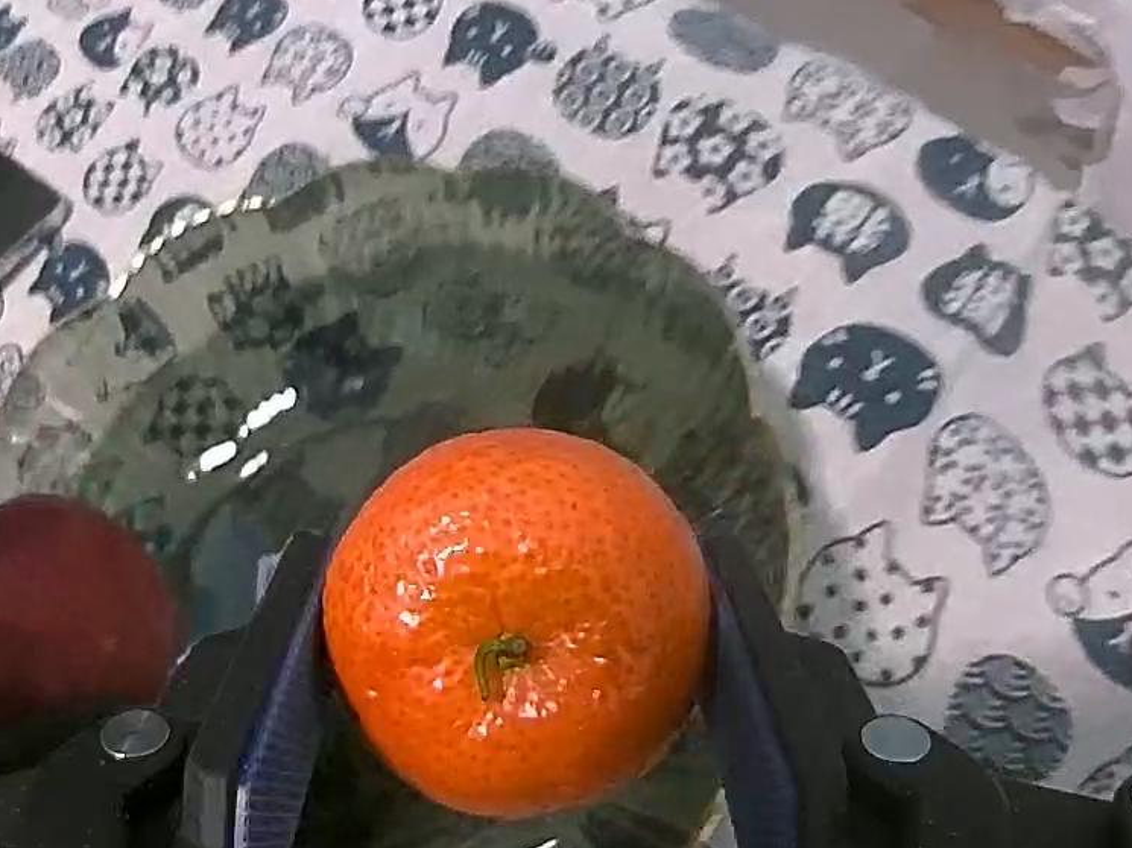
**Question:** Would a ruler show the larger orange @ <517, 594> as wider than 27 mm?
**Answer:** Yes.

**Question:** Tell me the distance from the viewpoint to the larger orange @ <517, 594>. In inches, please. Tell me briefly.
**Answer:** The larger orange @ <517, 594> appears at a camera distance of 4 in.

